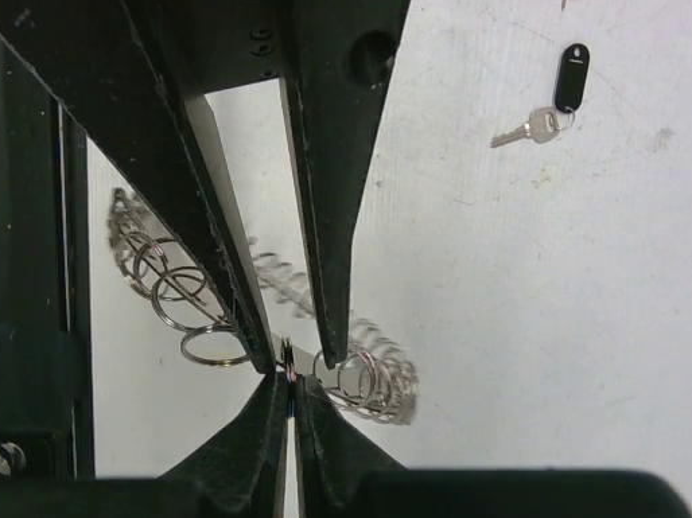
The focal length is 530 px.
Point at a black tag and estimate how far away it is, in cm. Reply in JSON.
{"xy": [576, 57], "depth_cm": 38.8}
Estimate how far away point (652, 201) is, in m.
0.417
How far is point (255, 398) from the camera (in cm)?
12.1
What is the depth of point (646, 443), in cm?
46.7
